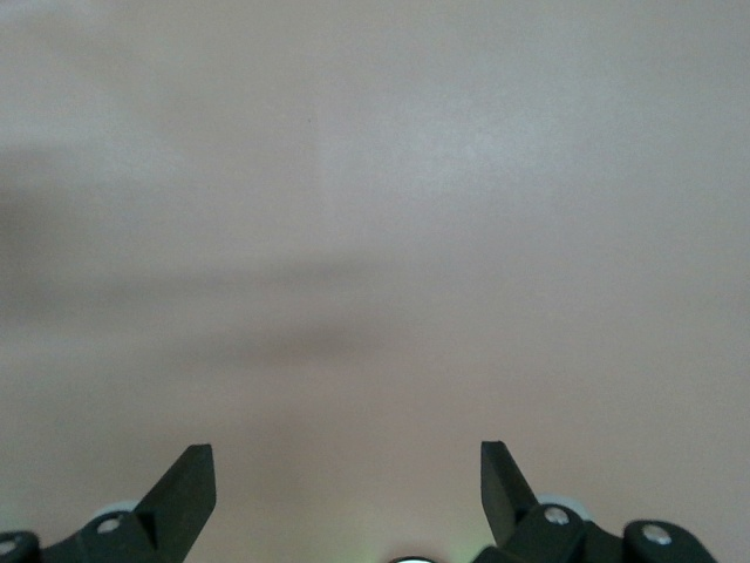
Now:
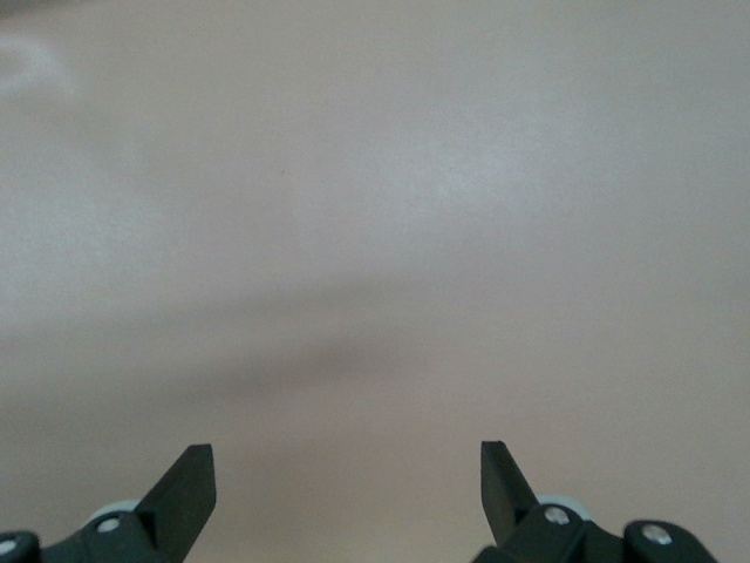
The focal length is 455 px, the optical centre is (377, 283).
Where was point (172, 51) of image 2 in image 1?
out of view
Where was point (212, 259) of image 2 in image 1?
[231, 206]
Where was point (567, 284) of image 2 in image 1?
[587, 255]
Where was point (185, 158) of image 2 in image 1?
[209, 99]
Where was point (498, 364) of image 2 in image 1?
[511, 330]
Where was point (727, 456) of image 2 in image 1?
[723, 433]
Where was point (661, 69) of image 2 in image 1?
[705, 40]
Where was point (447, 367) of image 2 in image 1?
[460, 330]
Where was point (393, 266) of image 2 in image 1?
[414, 225]
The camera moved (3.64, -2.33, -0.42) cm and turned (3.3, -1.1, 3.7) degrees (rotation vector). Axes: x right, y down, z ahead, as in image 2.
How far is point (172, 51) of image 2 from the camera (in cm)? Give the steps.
Match in image 1: out of view, so can't triangulate
Depth by eye ≈ 59.0 cm
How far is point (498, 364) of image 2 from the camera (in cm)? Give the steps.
Match in image 1: (511, 330)
Lens distortion: small
With the camera's turn undone = (511, 330) rotated by (-3.3, 1.1, -3.7) degrees = (525, 348)
Disparity in x = 525 - 498 = 27 px
Pixels from centre = 525 - 377 = 148 px
Depth = (focal length · move right - pixels from centre · move ahead) / disparity = (455 · 3.64 - 148 · (-0.42)) / 27 = (1656.2 - (-62.16)) / 27 = 1718.36 / 27 = 63.6 cm
